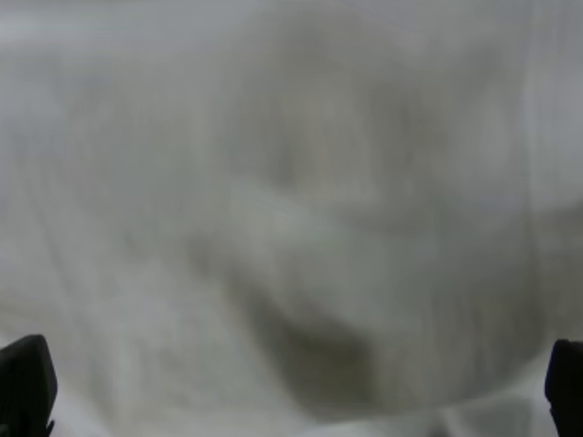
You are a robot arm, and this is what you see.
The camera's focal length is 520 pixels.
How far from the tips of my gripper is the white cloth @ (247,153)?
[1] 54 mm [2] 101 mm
[1] 54 mm
